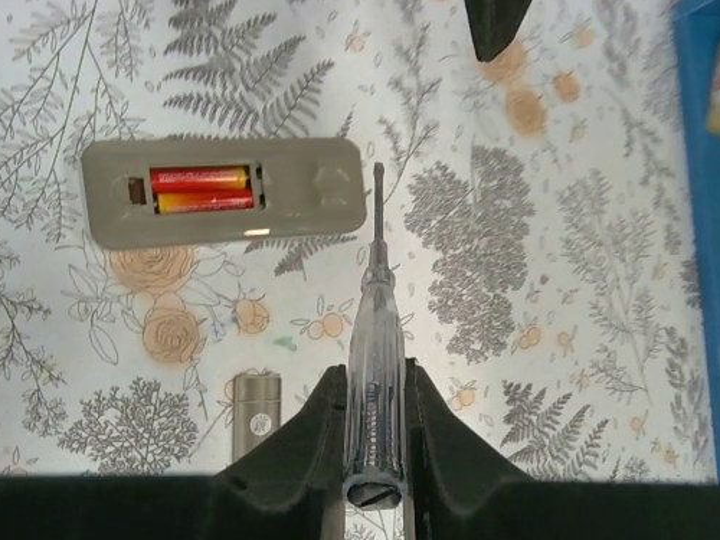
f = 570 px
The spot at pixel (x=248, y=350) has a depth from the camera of 29.0 cm.
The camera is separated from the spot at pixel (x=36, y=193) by 26.2 cm.
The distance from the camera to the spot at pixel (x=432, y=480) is 7.5 cm.
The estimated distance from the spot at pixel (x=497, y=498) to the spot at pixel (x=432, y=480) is 3.8 cm.
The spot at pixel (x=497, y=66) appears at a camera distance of 35.2 cm.
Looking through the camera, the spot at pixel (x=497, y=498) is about 3.9 cm away.
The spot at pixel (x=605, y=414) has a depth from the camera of 36.9 cm.
